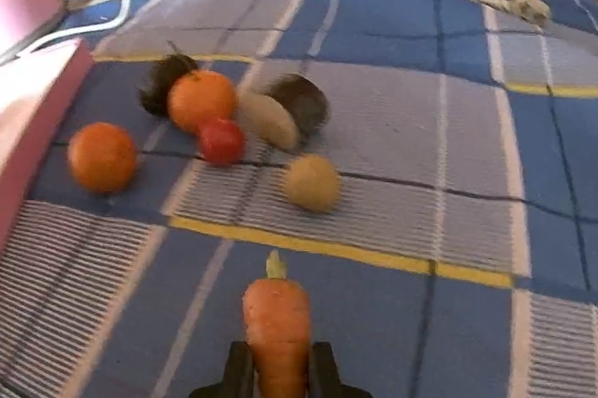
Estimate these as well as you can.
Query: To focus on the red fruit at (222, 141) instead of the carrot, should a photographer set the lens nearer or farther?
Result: farther
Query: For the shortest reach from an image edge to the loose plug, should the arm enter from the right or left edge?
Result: right
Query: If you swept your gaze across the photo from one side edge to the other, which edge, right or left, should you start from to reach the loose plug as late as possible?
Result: left
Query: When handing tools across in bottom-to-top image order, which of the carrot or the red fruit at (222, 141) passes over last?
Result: the red fruit
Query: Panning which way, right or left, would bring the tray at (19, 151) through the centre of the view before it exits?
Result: left
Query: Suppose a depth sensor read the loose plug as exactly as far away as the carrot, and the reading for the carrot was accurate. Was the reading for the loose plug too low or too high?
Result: too low
